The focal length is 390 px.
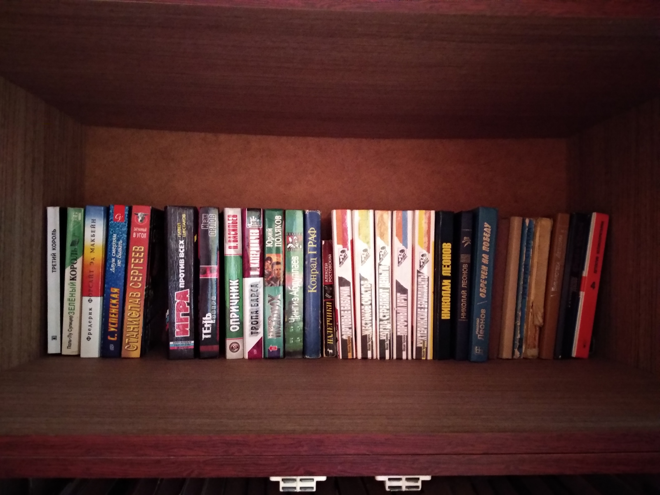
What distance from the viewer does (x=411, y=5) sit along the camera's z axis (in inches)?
20.0

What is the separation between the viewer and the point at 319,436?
493 millimetres

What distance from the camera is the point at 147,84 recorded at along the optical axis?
71 cm

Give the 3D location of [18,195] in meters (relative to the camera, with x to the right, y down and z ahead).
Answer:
(-0.56, -0.09, 0.71)

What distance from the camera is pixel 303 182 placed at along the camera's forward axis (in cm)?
96

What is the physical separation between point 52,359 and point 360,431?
62cm

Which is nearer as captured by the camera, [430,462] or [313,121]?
[430,462]

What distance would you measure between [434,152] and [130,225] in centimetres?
71

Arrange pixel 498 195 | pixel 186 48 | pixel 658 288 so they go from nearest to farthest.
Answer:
1. pixel 186 48
2. pixel 658 288
3. pixel 498 195

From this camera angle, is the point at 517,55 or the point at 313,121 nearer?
the point at 517,55

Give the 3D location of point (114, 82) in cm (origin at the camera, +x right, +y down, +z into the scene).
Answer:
(-39, -30, 71)

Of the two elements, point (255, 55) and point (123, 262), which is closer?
point (255, 55)

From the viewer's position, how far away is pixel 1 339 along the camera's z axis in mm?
678

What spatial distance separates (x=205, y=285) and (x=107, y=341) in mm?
221

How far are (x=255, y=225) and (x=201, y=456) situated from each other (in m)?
0.41

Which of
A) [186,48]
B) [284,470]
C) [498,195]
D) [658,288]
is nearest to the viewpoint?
[284,470]

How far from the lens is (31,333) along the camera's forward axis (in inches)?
29.2

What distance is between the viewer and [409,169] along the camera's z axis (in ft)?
3.21

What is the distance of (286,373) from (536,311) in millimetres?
511

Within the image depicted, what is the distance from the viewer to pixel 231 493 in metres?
0.63

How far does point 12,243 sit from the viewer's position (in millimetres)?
695

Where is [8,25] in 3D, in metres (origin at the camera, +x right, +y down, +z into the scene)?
(-0.44, -0.31, 0.54)

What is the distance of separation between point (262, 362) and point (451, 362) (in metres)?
0.36
